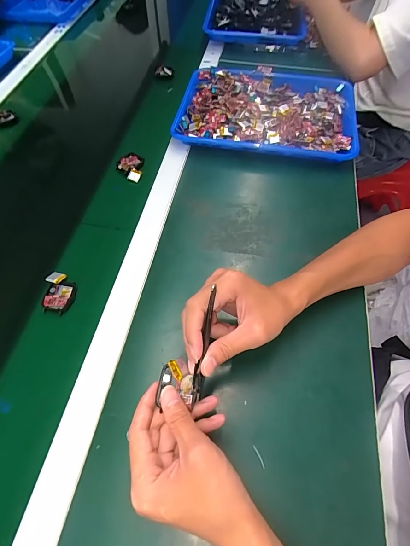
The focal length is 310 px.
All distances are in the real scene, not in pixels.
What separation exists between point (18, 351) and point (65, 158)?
4.130 ft

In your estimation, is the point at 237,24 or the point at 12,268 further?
the point at 12,268

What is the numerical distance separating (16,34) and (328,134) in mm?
849

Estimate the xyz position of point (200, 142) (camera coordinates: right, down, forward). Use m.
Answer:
(-0.009, -0.234, 0.546)

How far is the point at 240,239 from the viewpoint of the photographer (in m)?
0.46

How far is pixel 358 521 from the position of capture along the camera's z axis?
28.5 centimetres

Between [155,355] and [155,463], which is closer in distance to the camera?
[155,463]

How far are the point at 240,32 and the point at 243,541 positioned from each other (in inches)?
36.90

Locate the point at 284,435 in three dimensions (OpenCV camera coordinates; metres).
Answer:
(0.085, 0.173, 0.326)

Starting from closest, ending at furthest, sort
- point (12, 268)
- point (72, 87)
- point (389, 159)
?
point (389, 159) → point (12, 268) → point (72, 87)

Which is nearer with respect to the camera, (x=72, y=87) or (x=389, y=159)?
(x=389, y=159)

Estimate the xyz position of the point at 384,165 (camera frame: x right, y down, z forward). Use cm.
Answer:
(51.1, -30.8, 87.0)

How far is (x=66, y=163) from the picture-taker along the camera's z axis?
140.6cm

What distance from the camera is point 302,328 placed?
375 millimetres

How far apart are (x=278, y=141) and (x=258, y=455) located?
47.9 cm

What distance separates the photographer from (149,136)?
845 mm

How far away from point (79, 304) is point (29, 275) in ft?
3.20

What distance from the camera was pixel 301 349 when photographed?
0.37 m

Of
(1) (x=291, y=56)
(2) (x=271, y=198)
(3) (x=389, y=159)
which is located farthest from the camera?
(3) (x=389, y=159)

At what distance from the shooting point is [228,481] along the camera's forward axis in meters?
0.24

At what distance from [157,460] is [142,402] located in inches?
1.95

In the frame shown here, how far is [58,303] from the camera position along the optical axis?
1.326 ft

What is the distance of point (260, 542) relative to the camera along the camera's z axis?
0.23 metres
